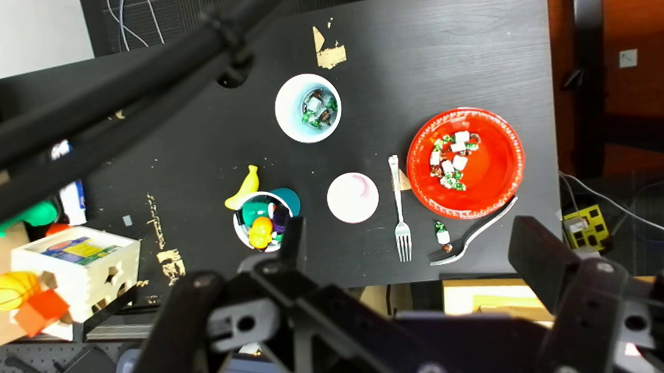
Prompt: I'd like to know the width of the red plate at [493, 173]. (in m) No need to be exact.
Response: 0.18 m

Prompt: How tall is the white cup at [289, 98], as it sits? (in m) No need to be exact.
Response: 0.11 m

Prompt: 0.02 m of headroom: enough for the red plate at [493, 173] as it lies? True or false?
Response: False

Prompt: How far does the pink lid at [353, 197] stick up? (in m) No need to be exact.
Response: 0.10 m

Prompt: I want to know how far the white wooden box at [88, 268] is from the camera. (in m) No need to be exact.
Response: 0.64 m

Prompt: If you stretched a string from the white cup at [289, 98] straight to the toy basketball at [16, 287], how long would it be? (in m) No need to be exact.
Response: 0.54 m

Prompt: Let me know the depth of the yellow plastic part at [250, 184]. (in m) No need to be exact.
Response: 0.68 m

